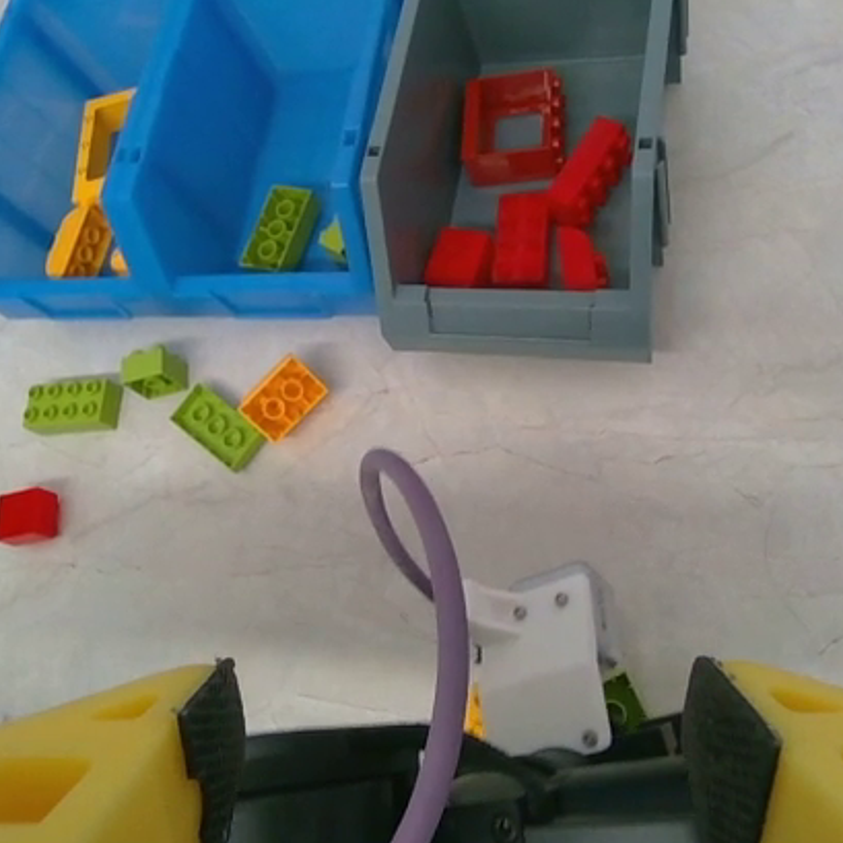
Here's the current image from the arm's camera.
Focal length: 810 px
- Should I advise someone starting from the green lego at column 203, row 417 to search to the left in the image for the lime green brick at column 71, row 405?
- Yes.
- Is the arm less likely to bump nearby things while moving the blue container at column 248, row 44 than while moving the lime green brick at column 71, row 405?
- No.
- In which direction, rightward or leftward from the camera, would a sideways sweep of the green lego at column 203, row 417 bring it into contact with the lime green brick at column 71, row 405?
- Leftward.
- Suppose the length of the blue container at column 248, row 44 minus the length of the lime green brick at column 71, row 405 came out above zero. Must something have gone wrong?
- No.
